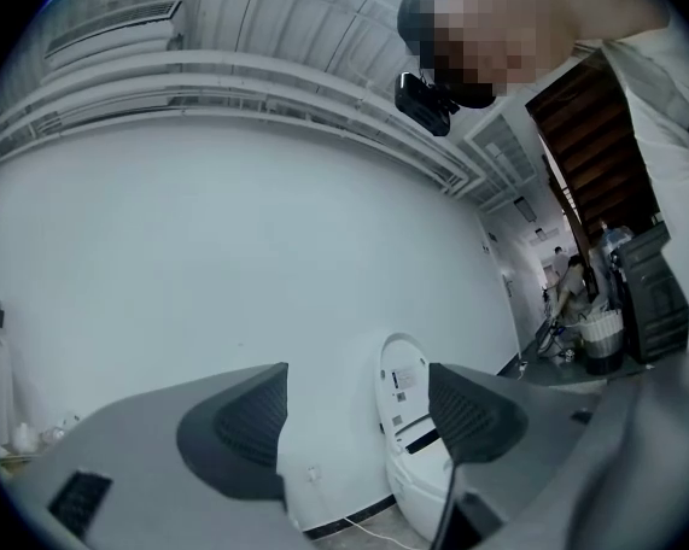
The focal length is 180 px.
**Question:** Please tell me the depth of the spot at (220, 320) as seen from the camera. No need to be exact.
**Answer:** Looks like 64 cm.

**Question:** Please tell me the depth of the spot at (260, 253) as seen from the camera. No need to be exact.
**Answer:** Looks like 81 cm.

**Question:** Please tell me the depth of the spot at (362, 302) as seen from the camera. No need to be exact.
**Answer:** Looks like 94 cm.

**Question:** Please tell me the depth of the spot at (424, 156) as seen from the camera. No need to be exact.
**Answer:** Looks like 169 cm.

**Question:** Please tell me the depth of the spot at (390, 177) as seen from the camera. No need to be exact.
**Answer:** Looks like 154 cm.

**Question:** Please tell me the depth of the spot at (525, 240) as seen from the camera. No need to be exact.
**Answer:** Looks like 352 cm.

